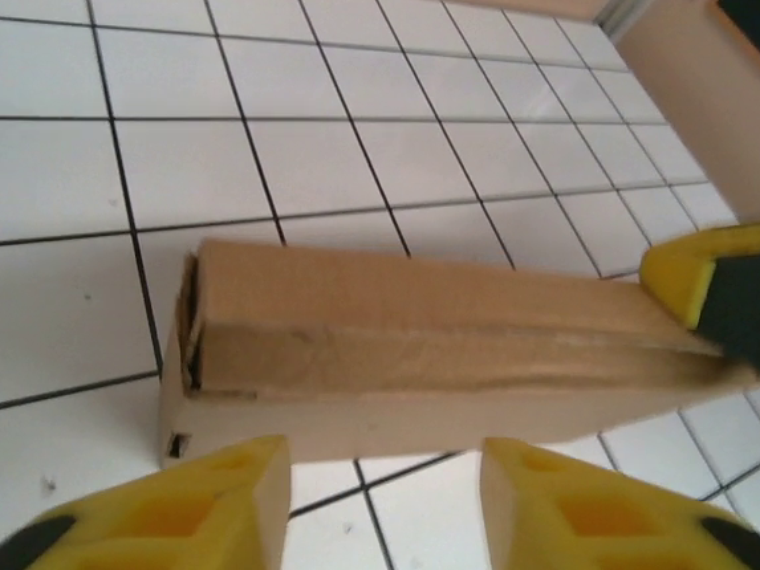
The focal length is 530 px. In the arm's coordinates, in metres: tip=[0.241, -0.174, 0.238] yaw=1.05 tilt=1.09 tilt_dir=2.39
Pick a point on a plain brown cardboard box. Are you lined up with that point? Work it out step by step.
Plain brown cardboard box: pixel (354, 354)
Spot straight below the gripper: (210, 559)
Error right in the image ≈ 0.016 m
Error up in the image ≈ 0.050 m
Image right, in the arm's axes = (cos(yaw), sin(yaw)) = (cos(1.05), sin(1.05)) = (0.498, 0.867)
Image up, in the arm's axes = (-sin(yaw), cos(yaw)) = (-0.867, 0.498)
Move = error right × image right + error up × image up = 0.016 × (0.498, 0.867) + 0.050 × (-0.867, 0.498) = (-0.035, 0.039) m
New position = tip + move = (0.241, -0.174) + (-0.035, 0.039) = (0.206, -0.135) m
Distance to move = √((-0.035)² + 0.039²) = 0.052 m
Lined up (within 0.02 m)? 0.052 ≥ 0.02, so no
